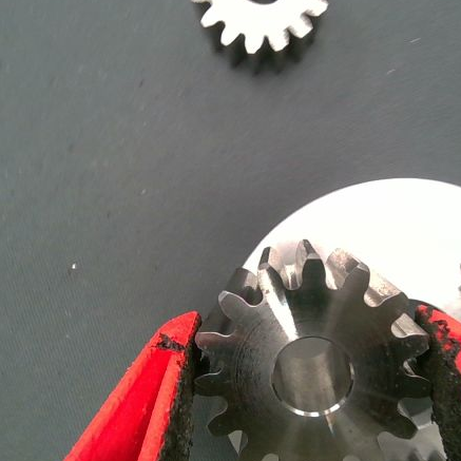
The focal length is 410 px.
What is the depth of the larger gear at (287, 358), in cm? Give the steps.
Actual size ≈ 4.1 cm
Edges: (208, 358), (414, 358)
Apparent size = 414 − 208 = 206 px
Distance = focal length × actual size / apparent size = 410 × 4.1 / 206 = 8.2 cm
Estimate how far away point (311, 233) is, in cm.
14.3
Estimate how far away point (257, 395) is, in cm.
8.2
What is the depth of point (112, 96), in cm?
14.4
